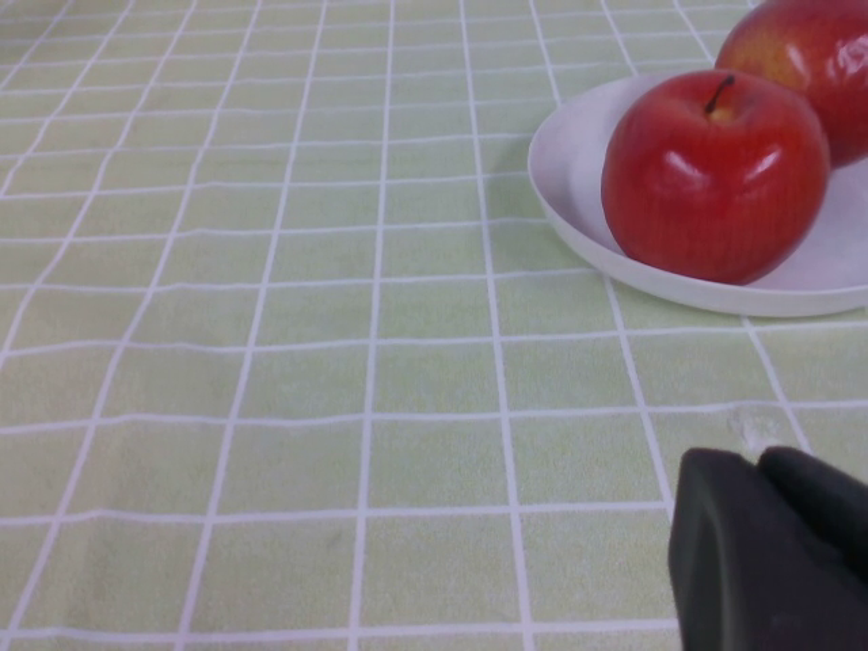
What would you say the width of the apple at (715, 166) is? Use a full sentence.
A gripper closing on the apple at (715, 166) needs an opening of about 7.8 centimeters.
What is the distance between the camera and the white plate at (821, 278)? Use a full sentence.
The z-distance from the camera to the white plate at (821, 278) is 32.9 centimeters.
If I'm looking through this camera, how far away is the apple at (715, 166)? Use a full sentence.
By my estimate, the apple at (715, 166) is 28.2 centimeters from the camera.
